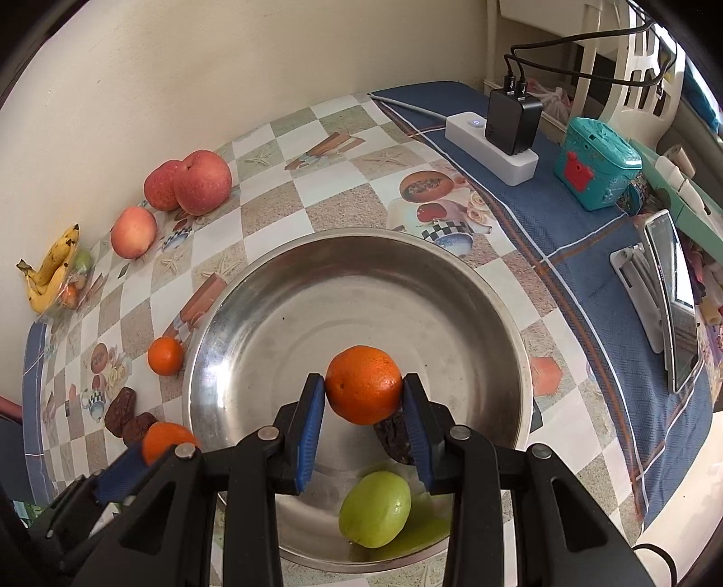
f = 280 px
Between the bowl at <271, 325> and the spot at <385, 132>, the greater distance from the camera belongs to the spot at <385, 132>.
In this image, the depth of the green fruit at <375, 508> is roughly 4.7 inches.
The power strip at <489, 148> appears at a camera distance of 9.1 inches.
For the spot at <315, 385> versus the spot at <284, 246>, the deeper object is the spot at <284, 246>.
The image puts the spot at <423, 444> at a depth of 3.0 inches.
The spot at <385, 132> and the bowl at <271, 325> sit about 10.6 inches from each other.
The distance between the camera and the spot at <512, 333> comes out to 5.8 inches.
